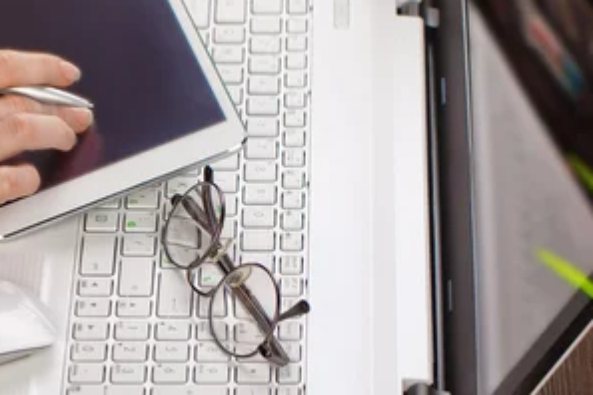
What's the range from the camera to the white tablet at column 90, row 28, in metres? Answer: about 1.31 meters
Tell me the distance between the camera and the eyeglasses. Use metres. Answer: about 1.22 meters
